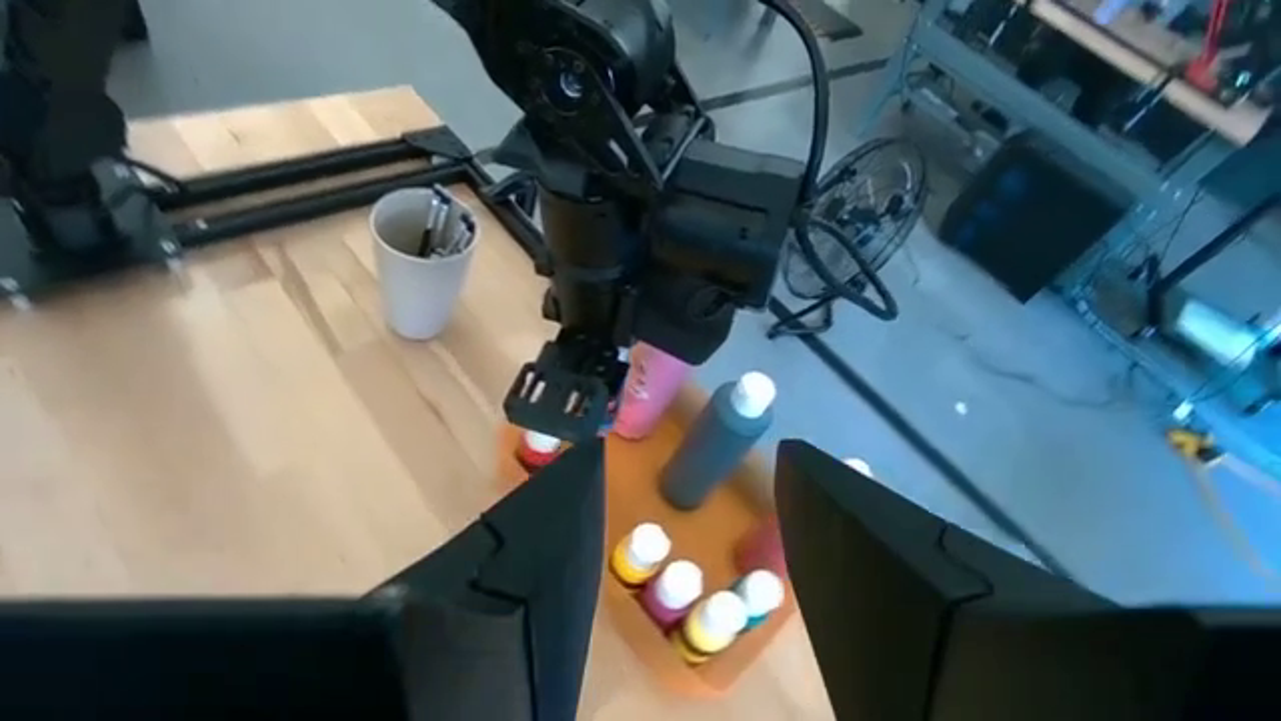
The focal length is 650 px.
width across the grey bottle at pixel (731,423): 0.048 metres
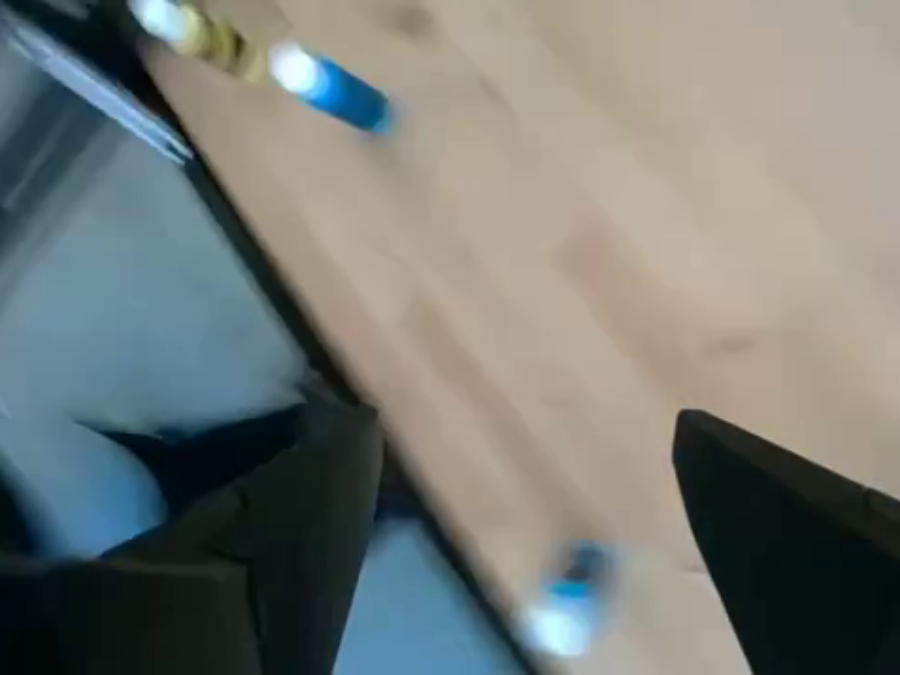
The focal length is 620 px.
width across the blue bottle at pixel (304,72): 0.032 metres
